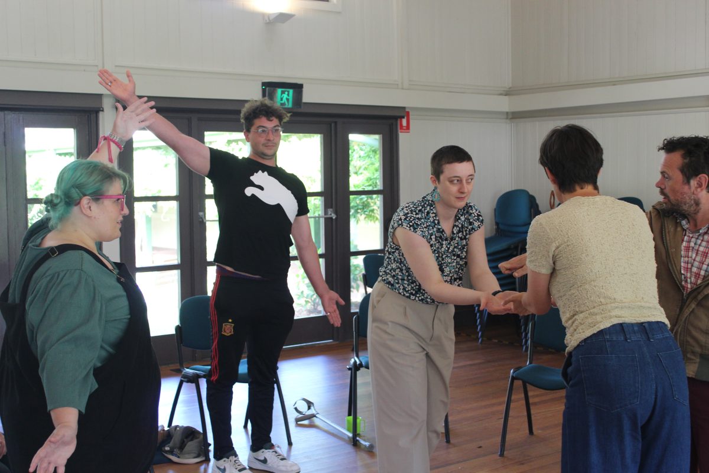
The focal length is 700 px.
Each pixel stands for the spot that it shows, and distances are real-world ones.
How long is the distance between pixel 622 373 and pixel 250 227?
191cm

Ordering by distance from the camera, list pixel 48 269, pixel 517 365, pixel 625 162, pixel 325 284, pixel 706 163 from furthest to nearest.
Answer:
pixel 625 162, pixel 517 365, pixel 325 284, pixel 706 163, pixel 48 269

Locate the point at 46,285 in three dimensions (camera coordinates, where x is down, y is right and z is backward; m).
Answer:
(0.13, -0.83, -1.88)

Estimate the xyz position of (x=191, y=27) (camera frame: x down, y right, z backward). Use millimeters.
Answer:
(-1740, -1361, -5824)

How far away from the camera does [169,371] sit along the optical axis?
18.7 feet

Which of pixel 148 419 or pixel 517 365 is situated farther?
pixel 517 365

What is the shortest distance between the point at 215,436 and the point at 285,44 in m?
3.88

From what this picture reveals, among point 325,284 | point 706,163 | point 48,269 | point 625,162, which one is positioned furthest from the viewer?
point 625,162

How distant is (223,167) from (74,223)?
4.58ft

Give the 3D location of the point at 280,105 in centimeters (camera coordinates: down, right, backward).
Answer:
(-115, -65, -614)

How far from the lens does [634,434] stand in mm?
2078

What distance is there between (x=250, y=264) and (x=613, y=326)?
5.98 feet

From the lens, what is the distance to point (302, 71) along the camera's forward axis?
20.9 ft

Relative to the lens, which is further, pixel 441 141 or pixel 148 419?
pixel 441 141

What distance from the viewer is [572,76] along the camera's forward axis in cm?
719

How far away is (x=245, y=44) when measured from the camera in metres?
6.08

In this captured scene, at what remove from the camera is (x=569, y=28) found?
23.5 ft

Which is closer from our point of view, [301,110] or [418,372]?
[418,372]

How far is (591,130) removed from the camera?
7.04 m

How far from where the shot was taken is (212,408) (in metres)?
3.45

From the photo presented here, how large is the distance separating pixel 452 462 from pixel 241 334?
1371 millimetres

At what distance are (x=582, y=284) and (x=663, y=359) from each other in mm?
322

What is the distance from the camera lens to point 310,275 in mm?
3738
